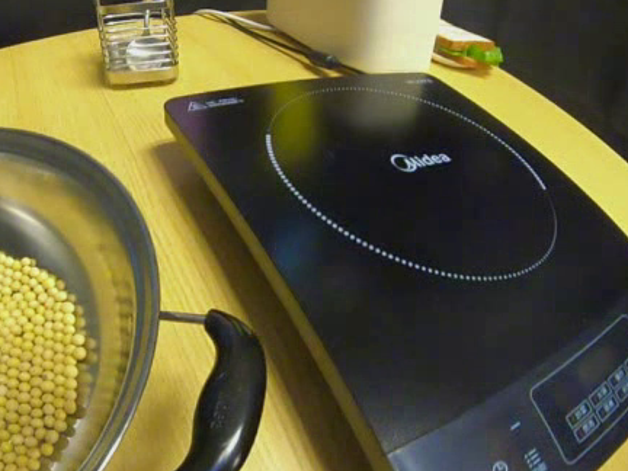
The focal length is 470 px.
Query: What's the camera depth reading for the spot at column 192, row 362 in meters?
Result: 0.218
Query: Need the farther of the spot at column 44, row 464 and the induction cooktop at column 428, row 263 from the camera.
Result: induction cooktop at column 428, row 263
Query: What depth does the camera see the white toaster at column 355, row 2 at in meters?
Result: 0.432
Query: What's the length of the vector from the induction cooktop at column 428, row 263 to the white toaster at column 355, row 2 in meters?
Result: 0.349
